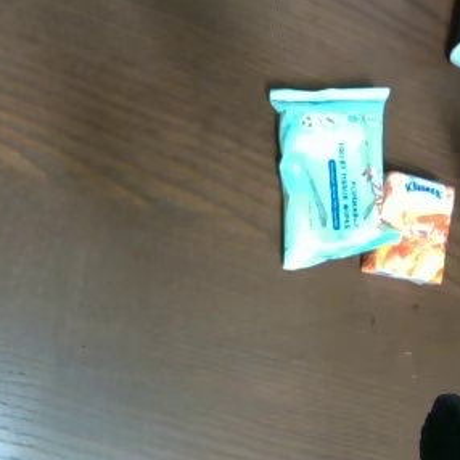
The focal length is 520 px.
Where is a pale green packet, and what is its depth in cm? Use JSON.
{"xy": [330, 131], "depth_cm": 36.8}
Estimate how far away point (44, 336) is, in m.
0.341
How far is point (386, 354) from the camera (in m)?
0.396
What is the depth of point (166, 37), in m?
0.374
